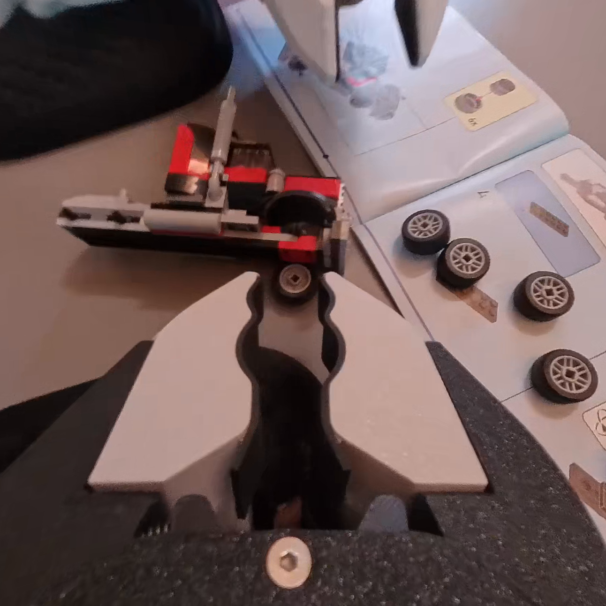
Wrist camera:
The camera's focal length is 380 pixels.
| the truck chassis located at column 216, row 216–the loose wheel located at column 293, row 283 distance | 5 cm |
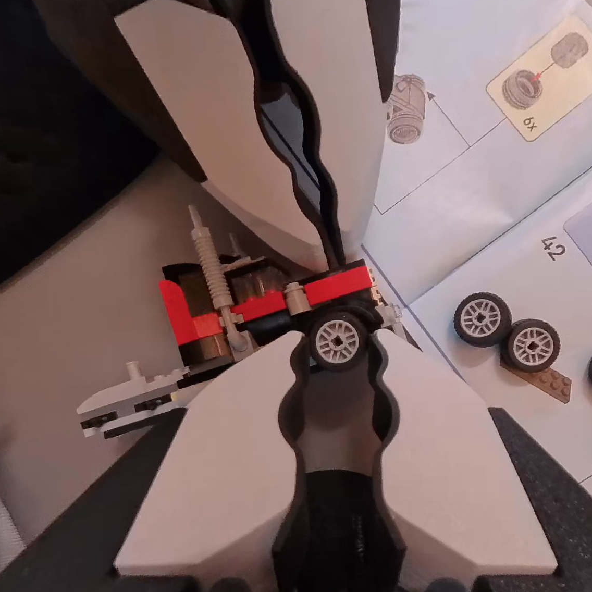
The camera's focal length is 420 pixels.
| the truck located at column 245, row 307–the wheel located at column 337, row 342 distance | 4 cm |
